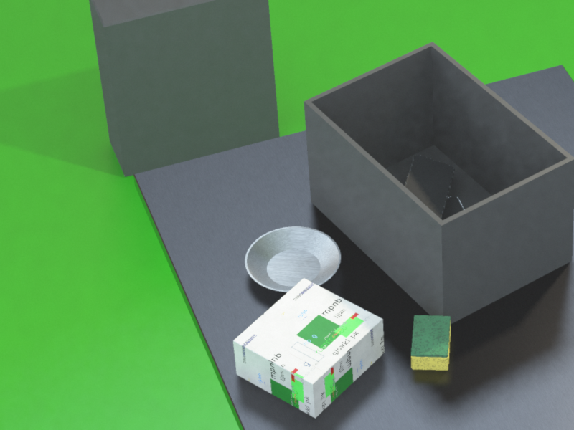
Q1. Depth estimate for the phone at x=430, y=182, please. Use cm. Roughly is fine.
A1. 383

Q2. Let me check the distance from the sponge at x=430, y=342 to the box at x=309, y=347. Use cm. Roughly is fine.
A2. 20

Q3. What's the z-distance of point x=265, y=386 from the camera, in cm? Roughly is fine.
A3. 356

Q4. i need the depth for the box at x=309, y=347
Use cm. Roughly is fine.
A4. 352

